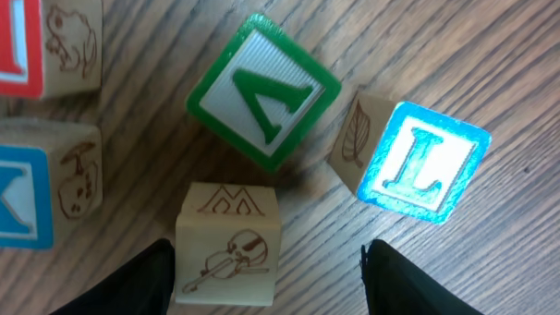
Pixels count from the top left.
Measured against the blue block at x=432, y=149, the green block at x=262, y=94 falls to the left in the image.
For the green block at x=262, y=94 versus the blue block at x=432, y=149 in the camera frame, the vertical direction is up.
